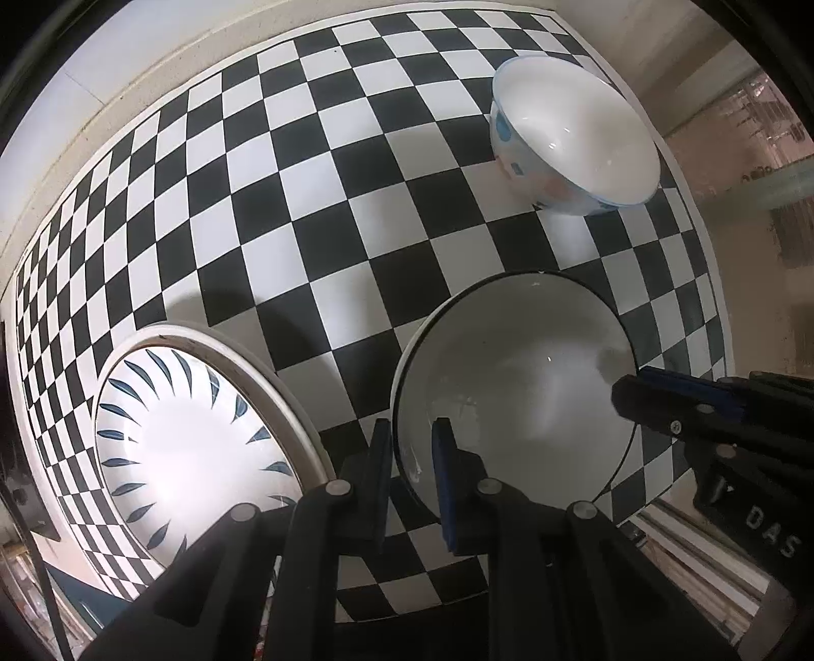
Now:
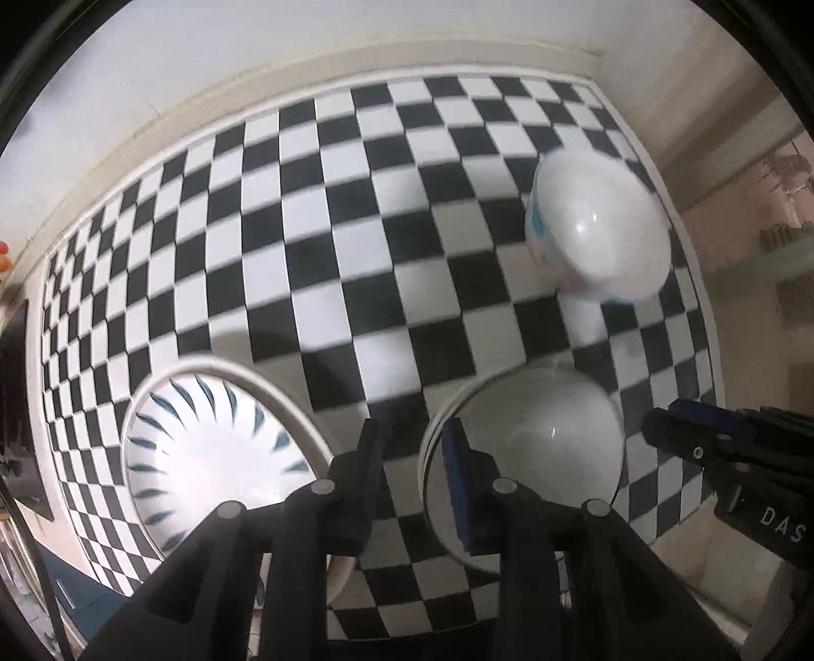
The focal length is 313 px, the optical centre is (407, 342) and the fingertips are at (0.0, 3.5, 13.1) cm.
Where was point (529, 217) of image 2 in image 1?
[494, 127]
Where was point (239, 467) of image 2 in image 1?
[208, 443]
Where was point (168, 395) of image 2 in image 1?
[125, 376]
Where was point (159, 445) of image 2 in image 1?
[126, 434]
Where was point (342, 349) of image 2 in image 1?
[299, 295]
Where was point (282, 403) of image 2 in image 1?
[238, 365]
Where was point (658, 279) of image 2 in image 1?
[646, 186]
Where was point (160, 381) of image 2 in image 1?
[115, 363]
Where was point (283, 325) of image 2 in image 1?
[235, 279]
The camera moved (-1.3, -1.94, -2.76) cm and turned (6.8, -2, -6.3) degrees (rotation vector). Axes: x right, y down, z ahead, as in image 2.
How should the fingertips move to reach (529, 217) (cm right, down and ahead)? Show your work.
In image 1: (494, 127)
Lens distortion: too large to triangulate
Depth: about 19.4 cm
Right of the camera: about 8.5 cm
Down from the camera: about -8.8 cm
From the fingertips = (right, down, depth) - fingertips = (8.5, -8.8, 19.4) - (0.0, 3.5, 13.1) = (8.5, -12.3, 6.3) cm
Between the fingers? no
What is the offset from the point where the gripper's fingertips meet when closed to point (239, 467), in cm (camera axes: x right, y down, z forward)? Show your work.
In image 1: (208, 443)
Lens distortion: too large to triangulate
Depth: about 20.8 cm
Right of the camera: about -13.4 cm
Down from the camera: about 9.9 cm
From the fingertips = (right, down, depth) - fingertips = (-13.4, 9.9, 20.8) - (0.0, 3.5, 13.1) = (-13.4, 6.4, 7.7) cm
Between the fingers? no
